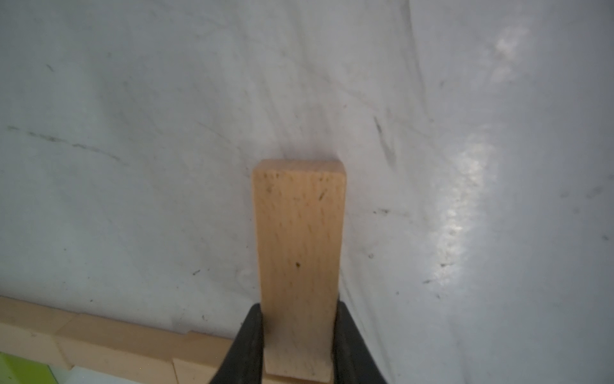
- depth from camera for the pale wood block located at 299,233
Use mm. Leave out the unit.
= 71
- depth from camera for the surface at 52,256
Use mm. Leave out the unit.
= 121
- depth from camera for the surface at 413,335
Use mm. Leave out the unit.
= 94
